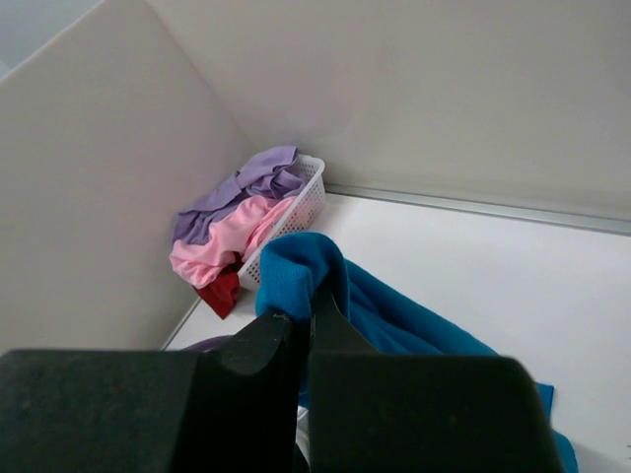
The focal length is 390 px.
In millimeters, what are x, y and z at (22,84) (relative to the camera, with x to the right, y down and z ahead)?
(-510, -252, 646)

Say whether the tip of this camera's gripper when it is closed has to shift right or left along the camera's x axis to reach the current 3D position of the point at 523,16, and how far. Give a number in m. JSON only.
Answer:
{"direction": "right", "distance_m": 0.229}

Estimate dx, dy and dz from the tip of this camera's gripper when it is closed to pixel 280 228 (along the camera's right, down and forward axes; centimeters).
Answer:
(-8.3, -3.0, 63.6)

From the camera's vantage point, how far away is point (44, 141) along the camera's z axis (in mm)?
683

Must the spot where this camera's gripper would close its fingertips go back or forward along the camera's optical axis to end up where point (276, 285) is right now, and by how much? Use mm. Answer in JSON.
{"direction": "back", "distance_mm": 39}

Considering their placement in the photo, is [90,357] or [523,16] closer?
[90,357]

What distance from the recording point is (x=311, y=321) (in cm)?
9.9

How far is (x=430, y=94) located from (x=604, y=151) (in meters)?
0.249

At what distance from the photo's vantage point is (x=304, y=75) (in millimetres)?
698

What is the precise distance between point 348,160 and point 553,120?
416 mm

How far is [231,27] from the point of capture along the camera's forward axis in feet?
2.271

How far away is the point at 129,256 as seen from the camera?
831mm

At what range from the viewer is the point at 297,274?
0.113 metres

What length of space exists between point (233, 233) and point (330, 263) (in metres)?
0.648

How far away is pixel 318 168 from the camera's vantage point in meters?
0.845

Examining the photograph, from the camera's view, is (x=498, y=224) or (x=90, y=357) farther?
(x=498, y=224)

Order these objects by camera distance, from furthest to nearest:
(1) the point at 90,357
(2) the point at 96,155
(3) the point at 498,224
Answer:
(2) the point at 96,155
(3) the point at 498,224
(1) the point at 90,357

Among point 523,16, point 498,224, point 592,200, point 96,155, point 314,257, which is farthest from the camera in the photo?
point 96,155

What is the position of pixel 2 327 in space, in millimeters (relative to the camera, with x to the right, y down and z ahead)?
(-575, 168, 684)

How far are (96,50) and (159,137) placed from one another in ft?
0.629

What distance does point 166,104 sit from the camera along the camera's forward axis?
2.726 feet

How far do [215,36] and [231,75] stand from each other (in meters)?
0.086

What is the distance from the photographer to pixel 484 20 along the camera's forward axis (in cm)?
45.6

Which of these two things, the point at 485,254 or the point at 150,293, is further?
the point at 150,293

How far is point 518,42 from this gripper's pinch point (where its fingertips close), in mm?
460

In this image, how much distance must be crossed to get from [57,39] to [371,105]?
0.562 meters

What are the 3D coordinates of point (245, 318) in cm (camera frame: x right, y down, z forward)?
(-16.4, 17.8, 80.9)
